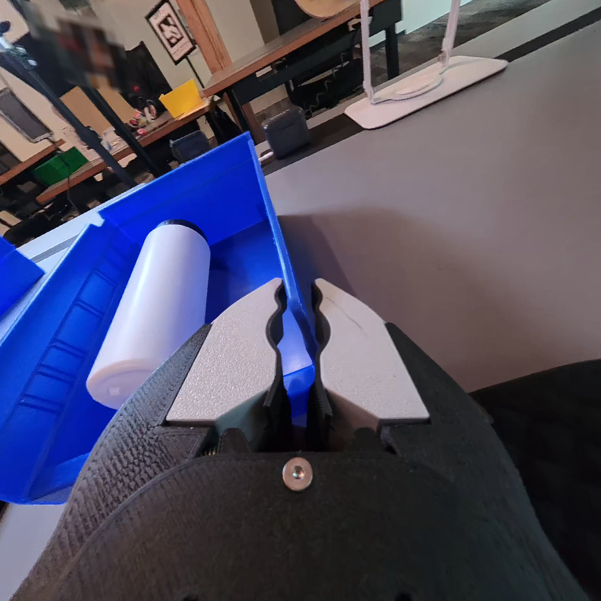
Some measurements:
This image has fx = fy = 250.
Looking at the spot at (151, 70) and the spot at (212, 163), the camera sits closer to the spot at (212, 163).
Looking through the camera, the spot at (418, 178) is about 29.3 cm away.
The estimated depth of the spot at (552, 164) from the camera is 23.3 cm.
